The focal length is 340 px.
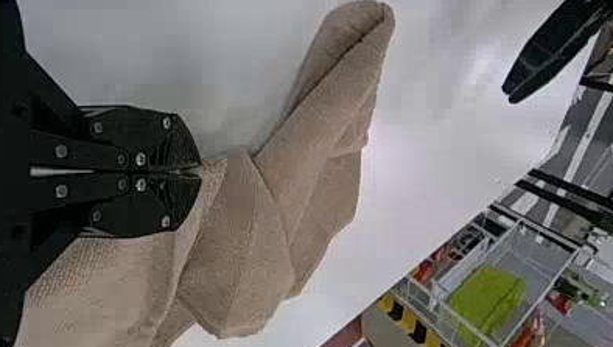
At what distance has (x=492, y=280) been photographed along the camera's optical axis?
155.7 cm

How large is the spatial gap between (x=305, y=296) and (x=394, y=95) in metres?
0.29

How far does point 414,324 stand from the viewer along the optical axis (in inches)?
83.50

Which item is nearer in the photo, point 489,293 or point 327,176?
point 327,176

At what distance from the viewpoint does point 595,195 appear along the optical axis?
179.6 cm

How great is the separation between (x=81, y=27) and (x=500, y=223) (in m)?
2.97

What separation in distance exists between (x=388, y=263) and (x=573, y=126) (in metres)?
5.04

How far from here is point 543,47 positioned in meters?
0.31

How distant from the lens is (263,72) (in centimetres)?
27.2

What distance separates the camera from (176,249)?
24.0cm

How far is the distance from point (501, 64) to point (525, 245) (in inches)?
73.38

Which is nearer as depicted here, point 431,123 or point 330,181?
point 330,181

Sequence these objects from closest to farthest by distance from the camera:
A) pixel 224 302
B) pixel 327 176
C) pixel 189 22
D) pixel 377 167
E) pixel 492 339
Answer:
pixel 189 22
pixel 224 302
pixel 327 176
pixel 377 167
pixel 492 339

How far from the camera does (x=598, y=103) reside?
14.880ft

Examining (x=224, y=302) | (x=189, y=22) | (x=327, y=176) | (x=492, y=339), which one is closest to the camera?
(x=189, y=22)

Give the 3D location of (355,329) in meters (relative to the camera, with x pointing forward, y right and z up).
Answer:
(2.791, 0.406, -1.288)

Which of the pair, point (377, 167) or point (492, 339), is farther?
point (492, 339)

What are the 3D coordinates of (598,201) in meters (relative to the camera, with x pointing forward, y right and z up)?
(1.787, 1.584, -0.152)

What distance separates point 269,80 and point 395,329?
95.12 inches

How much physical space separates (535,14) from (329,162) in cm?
42.6

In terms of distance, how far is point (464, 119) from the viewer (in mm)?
515

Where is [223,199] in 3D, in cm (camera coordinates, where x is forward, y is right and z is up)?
(26.6, -6.5, -2.1)

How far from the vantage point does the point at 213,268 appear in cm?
26.7
